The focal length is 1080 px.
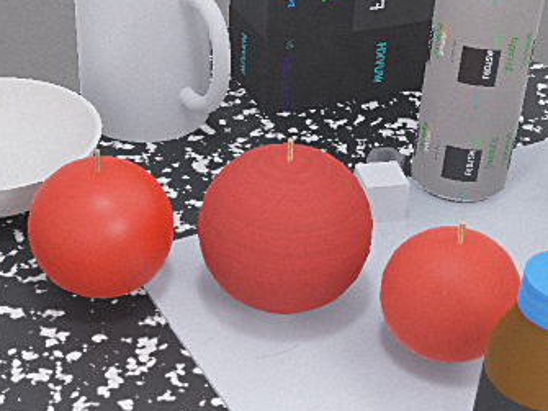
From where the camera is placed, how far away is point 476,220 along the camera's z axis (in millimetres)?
590

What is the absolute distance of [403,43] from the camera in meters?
0.69

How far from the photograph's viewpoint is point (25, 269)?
1.765 ft

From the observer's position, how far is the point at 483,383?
1.302 feet

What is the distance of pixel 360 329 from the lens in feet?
1.67
